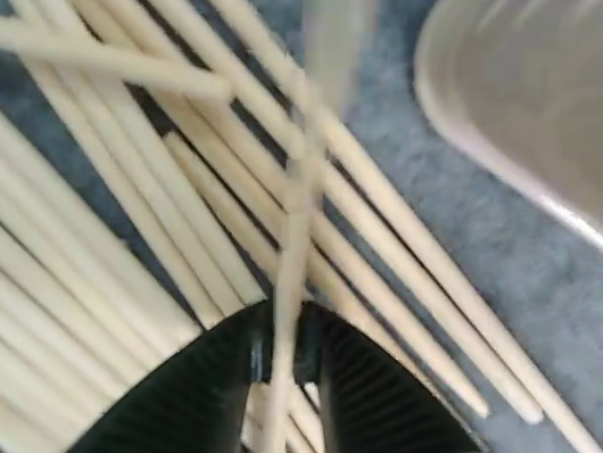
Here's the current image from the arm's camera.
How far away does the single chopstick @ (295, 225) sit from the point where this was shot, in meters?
Looking through the camera, the single chopstick @ (295, 225) is about 0.115m away.
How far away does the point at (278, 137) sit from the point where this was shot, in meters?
Looking through the camera, the point at (278, 137) is about 0.107m away.
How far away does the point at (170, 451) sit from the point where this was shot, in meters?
Looking through the camera, the point at (170, 451) is about 0.080m away.
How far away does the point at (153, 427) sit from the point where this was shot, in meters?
Looking through the camera, the point at (153, 427) is about 0.084m away.
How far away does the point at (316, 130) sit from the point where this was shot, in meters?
Looking through the camera, the point at (316, 130) is about 0.107m away.
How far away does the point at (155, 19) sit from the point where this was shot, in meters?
Looking through the camera, the point at (155, 19) is about 0.101m away.
